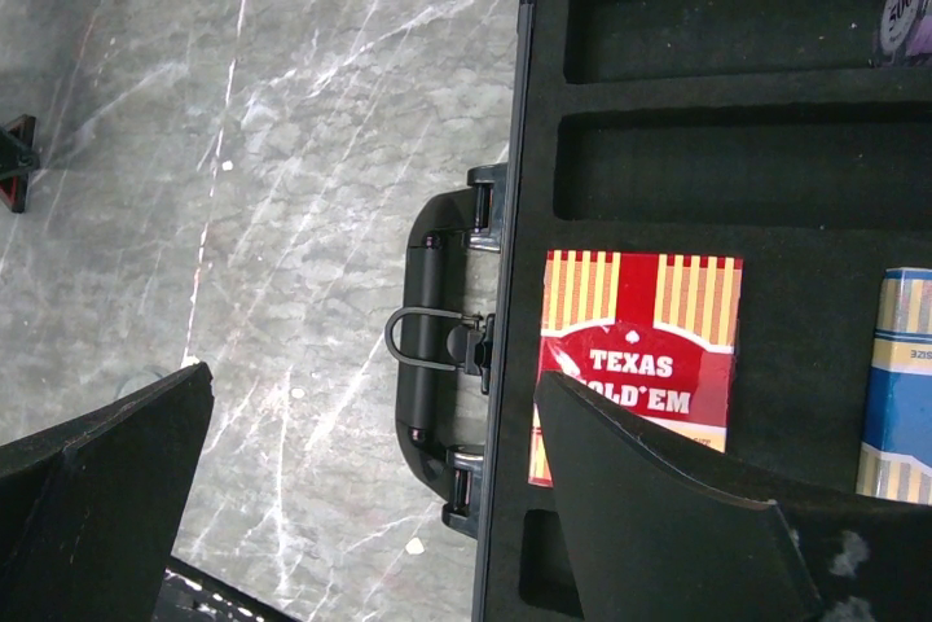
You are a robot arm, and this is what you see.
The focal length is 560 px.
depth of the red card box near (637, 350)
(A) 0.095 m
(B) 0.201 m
(B)
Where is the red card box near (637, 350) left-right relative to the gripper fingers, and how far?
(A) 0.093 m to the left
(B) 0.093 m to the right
(B)
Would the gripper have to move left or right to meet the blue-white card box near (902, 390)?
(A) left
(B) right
(B)
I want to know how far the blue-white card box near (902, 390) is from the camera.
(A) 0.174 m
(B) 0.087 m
(A)
